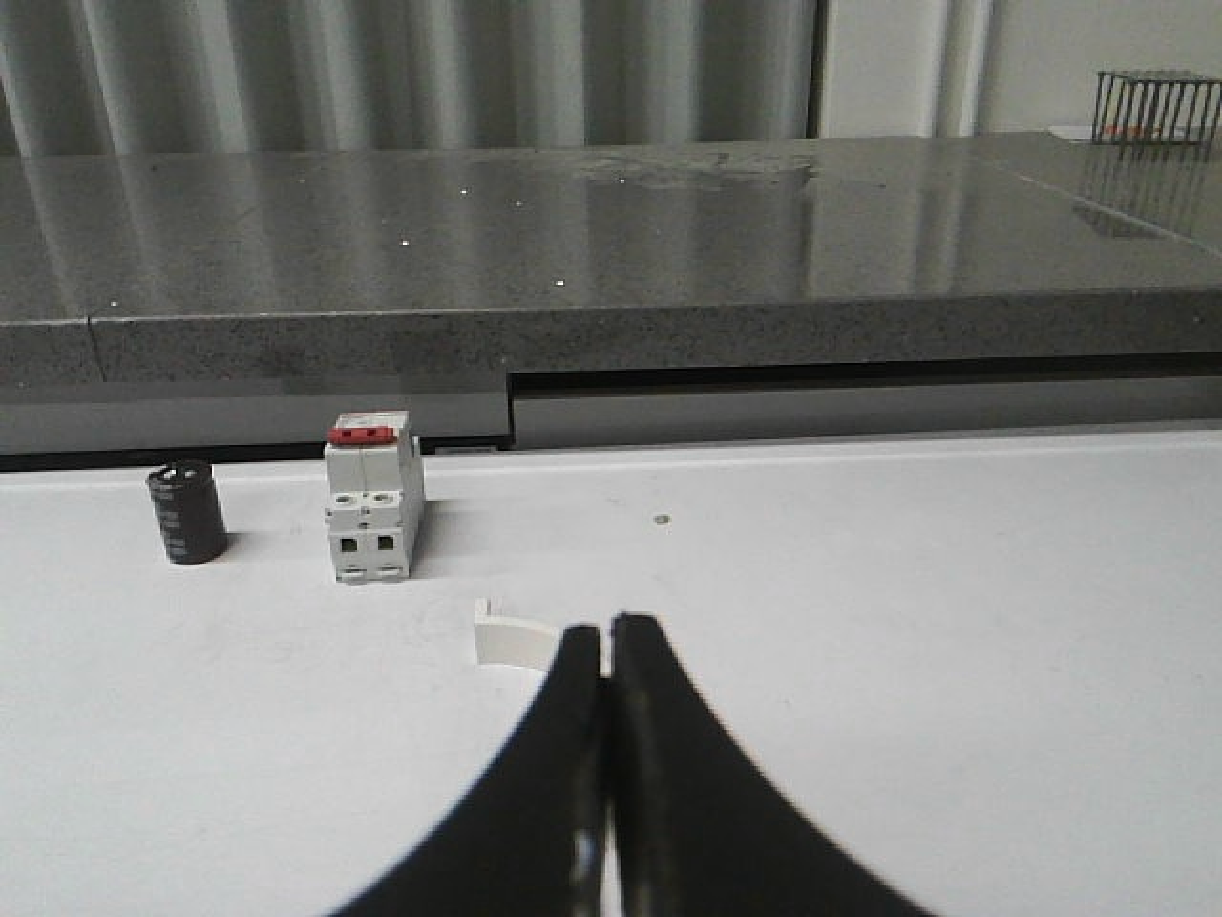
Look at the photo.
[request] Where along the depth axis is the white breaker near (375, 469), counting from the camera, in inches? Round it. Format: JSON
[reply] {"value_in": 18}
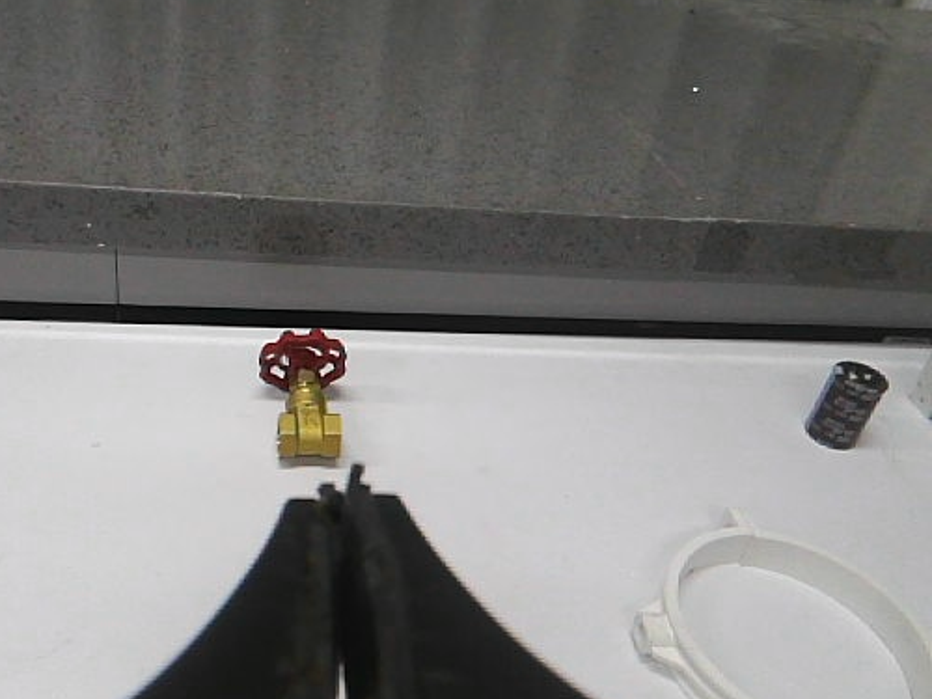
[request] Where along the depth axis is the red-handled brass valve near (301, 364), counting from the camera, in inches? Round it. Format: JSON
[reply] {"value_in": 21}
